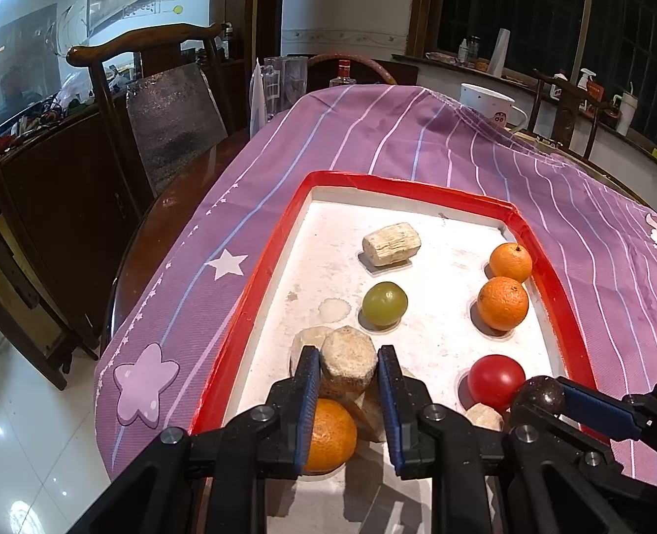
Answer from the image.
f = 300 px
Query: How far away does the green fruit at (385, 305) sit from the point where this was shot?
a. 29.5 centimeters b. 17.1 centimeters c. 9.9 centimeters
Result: b. 17.1 centimeters
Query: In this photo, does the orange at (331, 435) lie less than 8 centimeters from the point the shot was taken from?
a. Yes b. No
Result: b. No
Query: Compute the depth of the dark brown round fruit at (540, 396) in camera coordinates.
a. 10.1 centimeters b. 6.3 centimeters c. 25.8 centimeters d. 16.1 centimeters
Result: a. 10.1 centimeters
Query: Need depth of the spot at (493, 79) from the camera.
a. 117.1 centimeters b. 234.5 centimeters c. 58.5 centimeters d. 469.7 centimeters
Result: a. 117.1 centimeters
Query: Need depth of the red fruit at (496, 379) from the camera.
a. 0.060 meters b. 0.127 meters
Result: b. 0.127 meters
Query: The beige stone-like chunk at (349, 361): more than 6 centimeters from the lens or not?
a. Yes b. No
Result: a. Yes
